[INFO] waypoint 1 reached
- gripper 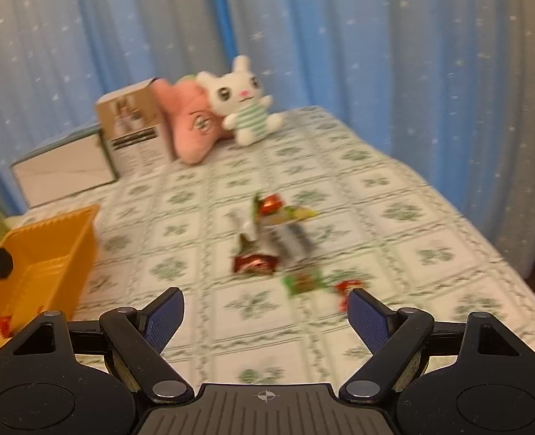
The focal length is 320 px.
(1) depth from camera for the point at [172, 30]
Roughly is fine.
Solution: around 79 cm
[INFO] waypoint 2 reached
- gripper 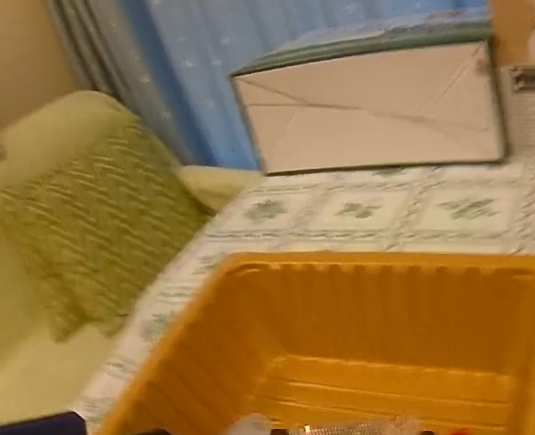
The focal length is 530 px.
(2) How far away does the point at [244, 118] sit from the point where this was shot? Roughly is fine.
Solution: around 60 cm
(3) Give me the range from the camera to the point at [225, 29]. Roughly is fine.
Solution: around 117 cm
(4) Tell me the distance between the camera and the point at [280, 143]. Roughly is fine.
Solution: around 59 cm
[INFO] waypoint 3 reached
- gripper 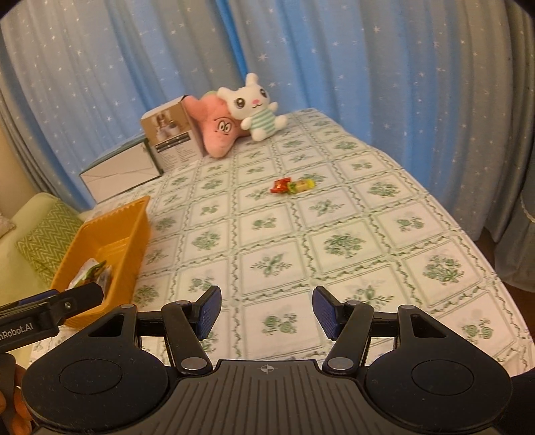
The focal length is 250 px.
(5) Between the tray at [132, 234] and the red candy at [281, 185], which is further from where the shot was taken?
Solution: the red candy
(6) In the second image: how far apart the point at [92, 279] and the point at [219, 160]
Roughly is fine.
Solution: around 47 cm
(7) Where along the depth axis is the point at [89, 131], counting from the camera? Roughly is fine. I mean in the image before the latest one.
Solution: around 130 cm
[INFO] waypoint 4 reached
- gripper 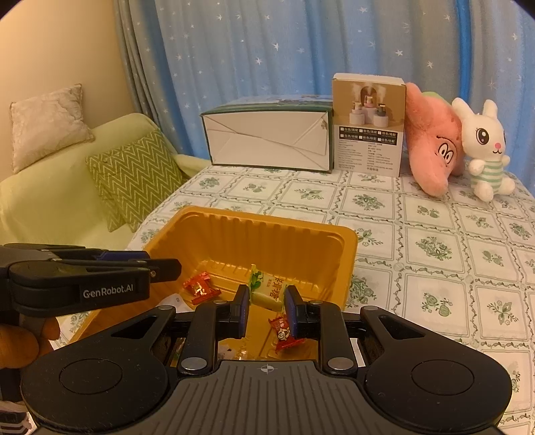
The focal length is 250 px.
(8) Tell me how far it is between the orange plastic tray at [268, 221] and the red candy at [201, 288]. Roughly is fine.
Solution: around 10 cm
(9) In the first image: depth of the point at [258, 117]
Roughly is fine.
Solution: around 67 cm
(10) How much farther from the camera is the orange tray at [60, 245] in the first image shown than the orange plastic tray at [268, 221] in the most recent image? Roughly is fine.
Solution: 20 cm
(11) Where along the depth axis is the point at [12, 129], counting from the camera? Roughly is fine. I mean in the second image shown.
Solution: around 127 cm
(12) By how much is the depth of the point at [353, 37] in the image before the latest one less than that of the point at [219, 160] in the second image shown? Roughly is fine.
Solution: 78 cm
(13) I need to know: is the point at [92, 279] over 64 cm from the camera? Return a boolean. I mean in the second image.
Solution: true
